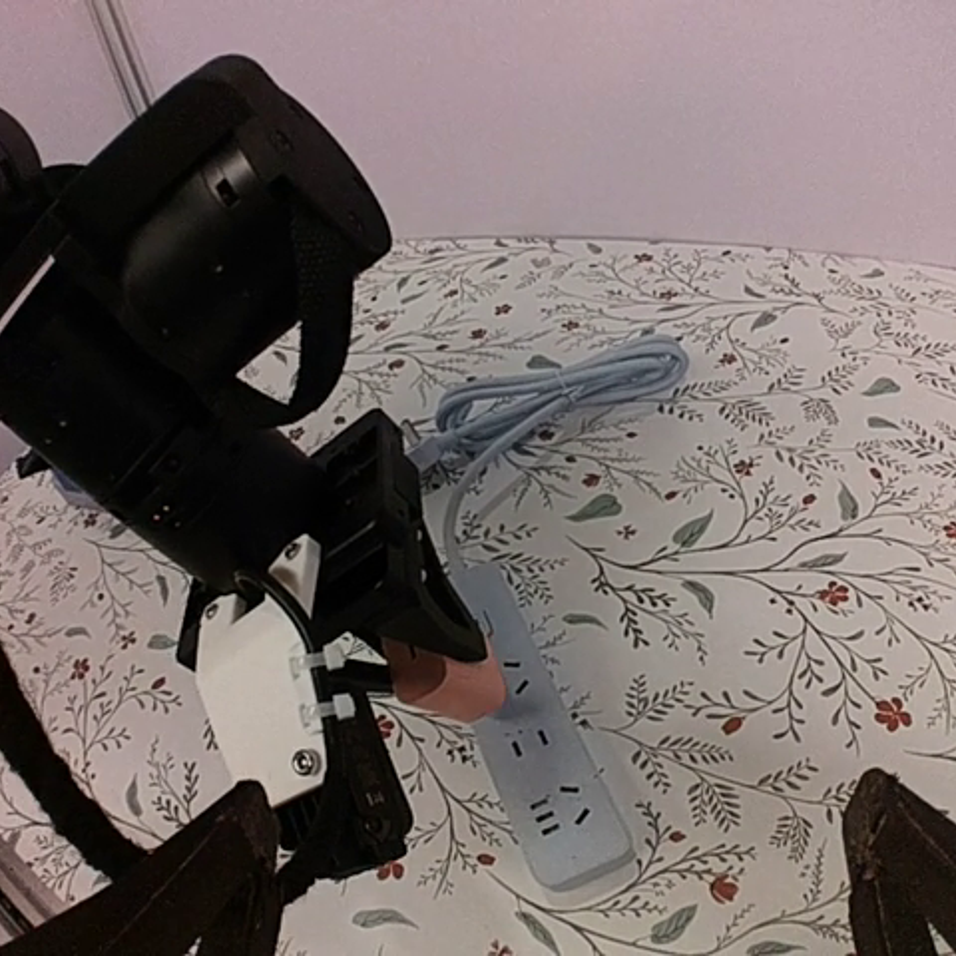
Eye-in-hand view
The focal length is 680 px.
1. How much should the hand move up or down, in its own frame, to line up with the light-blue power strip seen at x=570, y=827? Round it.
down: 6 inches
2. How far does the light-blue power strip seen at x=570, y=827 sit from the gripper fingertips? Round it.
~7 inches
